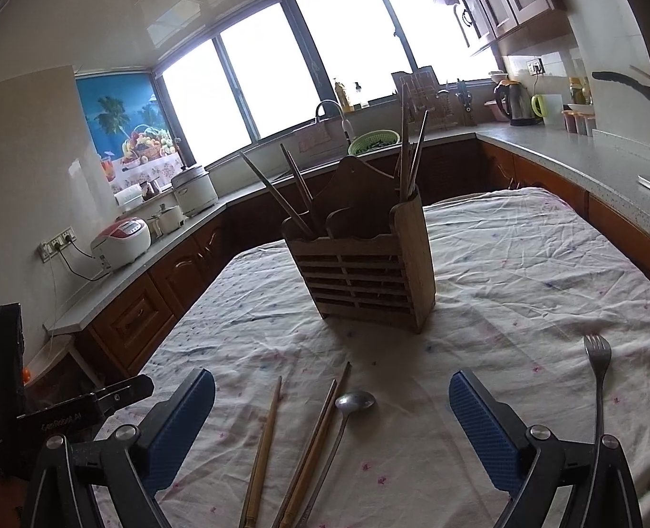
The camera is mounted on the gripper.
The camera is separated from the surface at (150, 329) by 1042 millimeters.
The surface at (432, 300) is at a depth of 323 millimeters.
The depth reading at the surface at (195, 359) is 396 millimeters.
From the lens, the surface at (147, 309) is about 1049 millimeters away.
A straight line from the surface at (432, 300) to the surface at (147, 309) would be 1139 millimeters long.
